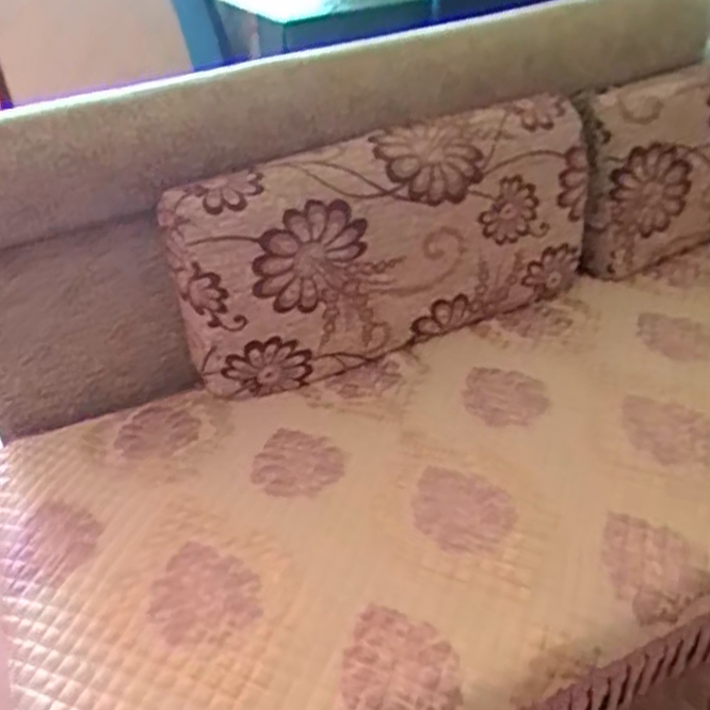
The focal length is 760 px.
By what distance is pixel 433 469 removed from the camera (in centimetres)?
103.1

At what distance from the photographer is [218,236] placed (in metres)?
1.068

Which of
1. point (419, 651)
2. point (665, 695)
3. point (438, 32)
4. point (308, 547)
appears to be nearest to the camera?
point (419, 651)

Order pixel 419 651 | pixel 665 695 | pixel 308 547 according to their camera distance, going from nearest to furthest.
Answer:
pixel 419 651 < pixel 308 547 < pixel 665 695

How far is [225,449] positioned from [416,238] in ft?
1.395

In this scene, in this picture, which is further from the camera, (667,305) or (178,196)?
(667,305)

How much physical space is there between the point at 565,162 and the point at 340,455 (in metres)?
0.586

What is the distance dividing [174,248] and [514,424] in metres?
0.551

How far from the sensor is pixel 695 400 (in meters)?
1.077

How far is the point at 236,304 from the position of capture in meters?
1.112

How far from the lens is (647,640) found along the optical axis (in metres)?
0.855

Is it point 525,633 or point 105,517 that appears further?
point 105,517

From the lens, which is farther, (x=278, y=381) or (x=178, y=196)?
(x=278, y=381)

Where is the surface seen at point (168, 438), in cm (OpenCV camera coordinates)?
(-27.7, 12.4, 112.7)

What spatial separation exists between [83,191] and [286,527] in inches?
20.81

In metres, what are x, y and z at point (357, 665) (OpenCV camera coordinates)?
(0.003, 0.331, 0.806)

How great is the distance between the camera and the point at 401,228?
113.4 cm

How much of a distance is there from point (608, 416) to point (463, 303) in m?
0.323

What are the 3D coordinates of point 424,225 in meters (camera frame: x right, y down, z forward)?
(0.105, -0.195, 1.141)

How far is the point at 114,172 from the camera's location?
1066 millimetres

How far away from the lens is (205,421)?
116.4 centimetres

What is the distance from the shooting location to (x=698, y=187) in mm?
1229

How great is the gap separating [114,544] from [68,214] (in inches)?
18.01
